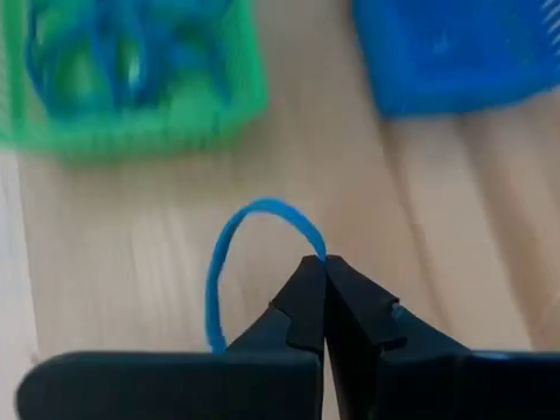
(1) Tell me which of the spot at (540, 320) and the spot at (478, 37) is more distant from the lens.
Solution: It's the spot at (478, 37).
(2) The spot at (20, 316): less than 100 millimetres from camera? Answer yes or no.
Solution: No.
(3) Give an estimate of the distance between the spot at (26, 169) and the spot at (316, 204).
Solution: Best guess: 145 millimetres.
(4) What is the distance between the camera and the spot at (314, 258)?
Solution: The camera is 105 millimetres from the spot at (314, 258).
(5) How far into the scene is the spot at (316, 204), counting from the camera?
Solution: Around 199 millimetres.
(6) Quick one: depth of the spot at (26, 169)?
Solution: Roughly 186 millimetres.
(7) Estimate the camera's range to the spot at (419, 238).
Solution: It's 200 millimetres away.
